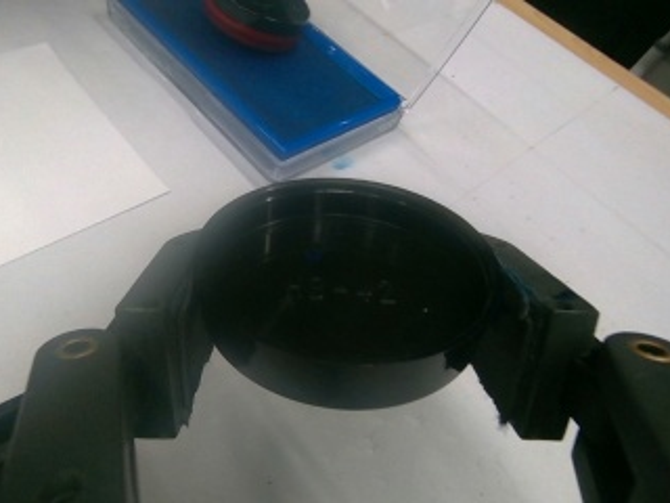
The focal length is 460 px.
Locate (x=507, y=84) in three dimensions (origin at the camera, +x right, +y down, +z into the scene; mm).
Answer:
(113, -109, 309)

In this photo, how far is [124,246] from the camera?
6.05 inches

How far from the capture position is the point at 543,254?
0.719 feet

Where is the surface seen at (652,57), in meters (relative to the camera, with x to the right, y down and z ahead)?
(0.905, -0.556, 1.382)

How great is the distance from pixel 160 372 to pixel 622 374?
6.6 centimetres

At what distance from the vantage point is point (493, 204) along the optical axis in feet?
0.755

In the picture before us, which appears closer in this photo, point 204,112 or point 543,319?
point 543,319

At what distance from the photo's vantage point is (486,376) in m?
0.092

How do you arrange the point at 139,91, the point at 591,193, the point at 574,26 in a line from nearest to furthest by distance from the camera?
the point at 139,91, the point at 591,193, the point at 574,26

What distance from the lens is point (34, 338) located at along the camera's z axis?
127 mm

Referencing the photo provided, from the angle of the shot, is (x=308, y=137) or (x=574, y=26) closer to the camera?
(x=308, y=137)

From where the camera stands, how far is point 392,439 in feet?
0.475

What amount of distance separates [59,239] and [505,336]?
14.1cm

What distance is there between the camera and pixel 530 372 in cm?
7.8

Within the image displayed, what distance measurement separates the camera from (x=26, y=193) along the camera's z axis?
6.02 inches

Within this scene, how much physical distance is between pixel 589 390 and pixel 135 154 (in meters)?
0.172

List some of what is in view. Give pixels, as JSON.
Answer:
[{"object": "round black cap", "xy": [348, 300]}]
